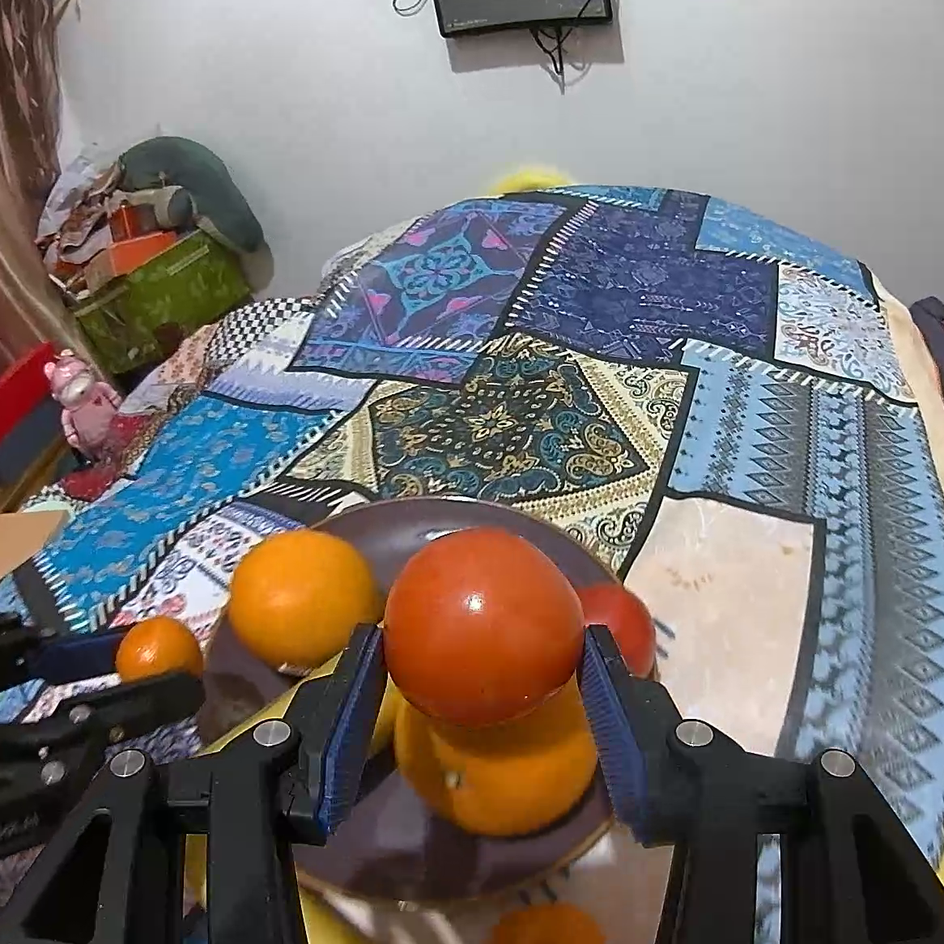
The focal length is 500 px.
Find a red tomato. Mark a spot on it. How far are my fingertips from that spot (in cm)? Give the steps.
Where the fingertips would meet: at (480, 656), depth ≈ 12.9 cm
Red tomato: at (481, 614), depth ≈ 9.7 cm
Forward = object depth − fingertip depth = 9.7 − 12.9 = -3.2 cm
Right of the fingertips ≈ 0.0 cm
Down from the fingertips ≈ -1.8 cm
Total distance = √(forward² + right² + down²) = √((-3.2)² + 0.0² + (-1.8)²) = 3.7 cm
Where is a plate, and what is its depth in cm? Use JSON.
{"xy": [395, 852], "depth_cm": 14.9}
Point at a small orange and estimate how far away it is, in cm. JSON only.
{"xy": [161, 644], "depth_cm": 14.3}
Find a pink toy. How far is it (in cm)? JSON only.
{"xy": [89, 402], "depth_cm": 72.2}
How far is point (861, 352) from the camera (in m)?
0.286
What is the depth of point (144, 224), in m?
1.035
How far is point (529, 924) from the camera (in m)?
0.115
